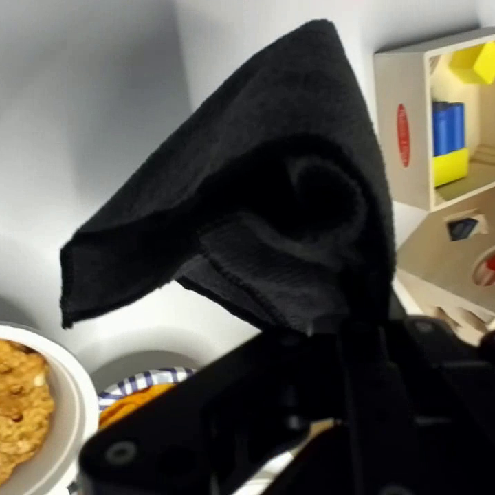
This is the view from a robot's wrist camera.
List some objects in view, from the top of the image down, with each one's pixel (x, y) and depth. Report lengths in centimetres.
- blue toy block: [456, 110], 44.8 cm
- blue toy block: [442, 128], 44.7 cm
- yellow toy block: [454, 166], 47.2 cm

